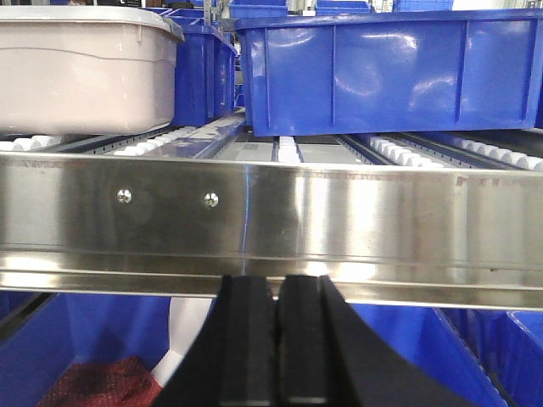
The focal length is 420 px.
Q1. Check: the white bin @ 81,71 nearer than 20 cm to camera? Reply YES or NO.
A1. NO

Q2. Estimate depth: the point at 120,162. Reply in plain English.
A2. Depth: 26.0 cm.

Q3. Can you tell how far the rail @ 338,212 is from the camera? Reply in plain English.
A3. 26.8 cm, roughly.

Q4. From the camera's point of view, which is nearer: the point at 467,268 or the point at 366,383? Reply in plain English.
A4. I'd say the point at 366,383.

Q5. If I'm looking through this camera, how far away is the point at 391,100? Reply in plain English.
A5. I'd say 61.9 cm.

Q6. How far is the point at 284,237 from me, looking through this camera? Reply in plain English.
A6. That's 27.4 cm.

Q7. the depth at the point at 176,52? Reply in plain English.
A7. 66.4 cm or so.

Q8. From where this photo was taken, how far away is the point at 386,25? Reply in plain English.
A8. I'd estimate 58.3 cm.

